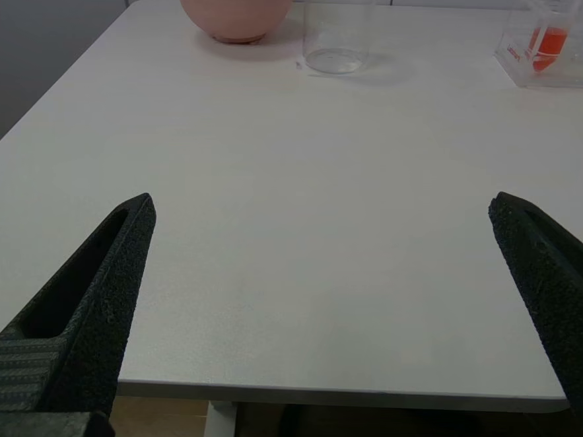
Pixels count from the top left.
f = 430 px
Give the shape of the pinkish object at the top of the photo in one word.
Round
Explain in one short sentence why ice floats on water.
Ice floats because it is less dense than liquid water.
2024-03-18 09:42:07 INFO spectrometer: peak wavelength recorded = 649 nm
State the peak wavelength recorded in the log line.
649 nm
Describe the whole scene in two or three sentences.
A mostly empty pale tabletop fills the view, with a dark gripper finger on each side. Along the far edge are a rounded pinkish object, a clear see-through vessel and a clear box-like item with something orange-red in it.
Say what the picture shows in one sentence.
The picture shows a gripper's two dark fingers over a light-coloured table with a few items at its far side.
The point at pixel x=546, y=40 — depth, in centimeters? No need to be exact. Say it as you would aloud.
forty-three centimetres
